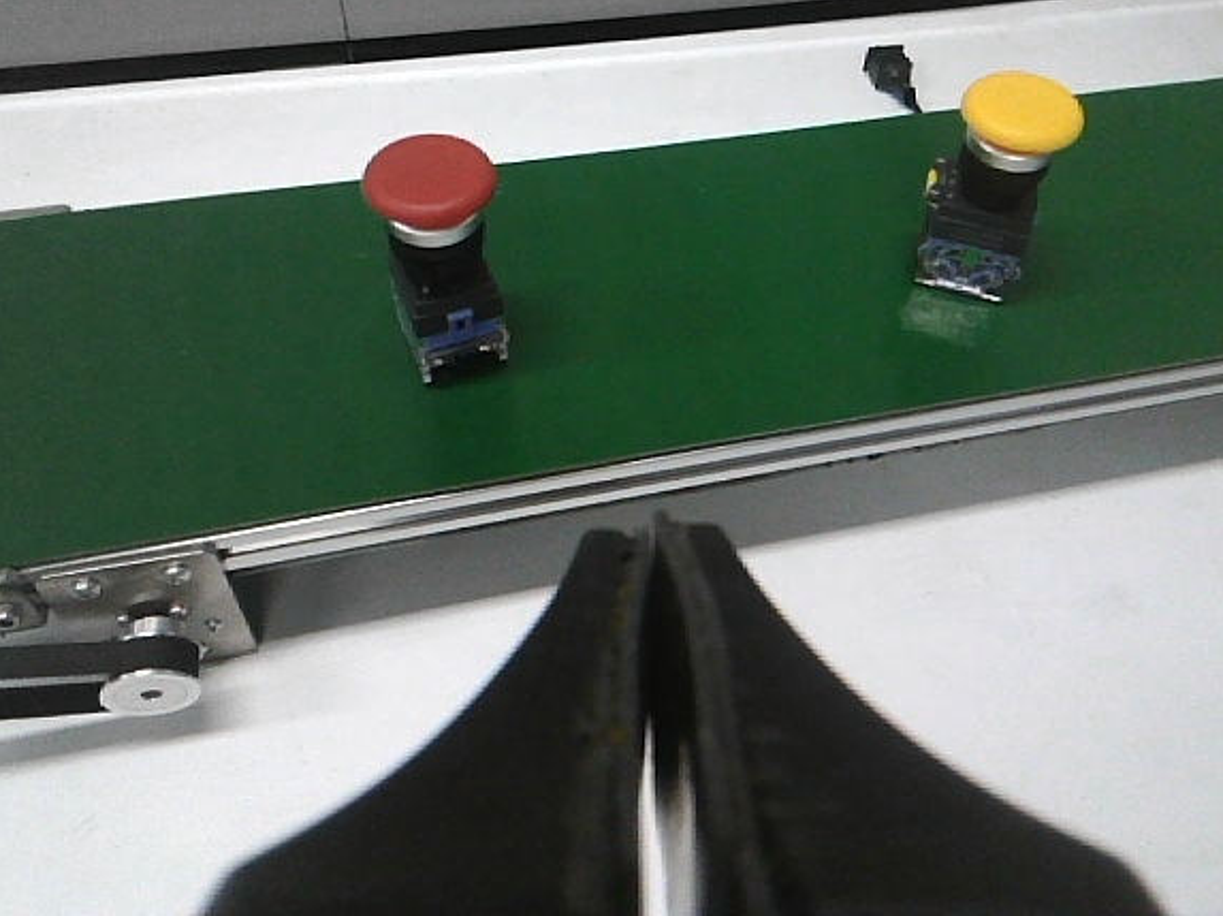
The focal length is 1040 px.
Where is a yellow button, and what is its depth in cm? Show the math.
Location: (1021, 114)
Endpoints: (963, 114), (1083, 114)
Span in the image = 1083 - 963 = 120 px
Actual span ≈ 3.6 cm
Depth = focal length * actual span / span in the image = 1040 * 3.6 / 120 = 31.2 cm
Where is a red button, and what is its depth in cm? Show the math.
Location: (434, 180)
Endpoints: (363, 182), (496, 182)
Span in the image = 496 - 363 = 133 px
Actual span ≈ 3.7 cm
Depth = focal length * actual span / span in the image = 1040 * 3.7 / 133 = 28.9 cm
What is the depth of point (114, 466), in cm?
32.2
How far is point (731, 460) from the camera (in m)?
0.341
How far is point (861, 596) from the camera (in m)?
0.381
